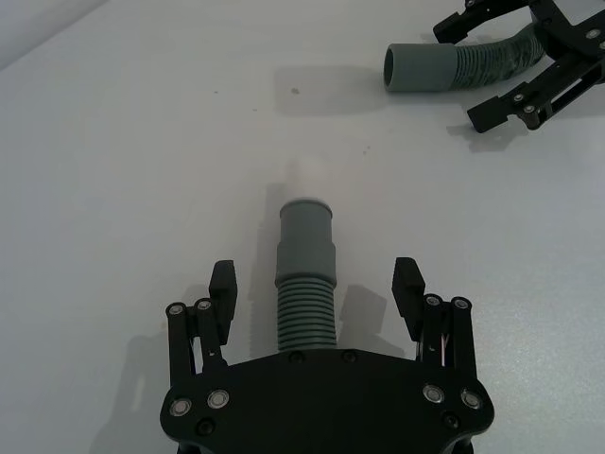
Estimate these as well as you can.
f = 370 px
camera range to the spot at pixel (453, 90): 10 inches.
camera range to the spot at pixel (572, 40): 7 inches.
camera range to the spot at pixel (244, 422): 4 inches.
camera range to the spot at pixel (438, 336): 5 inches.
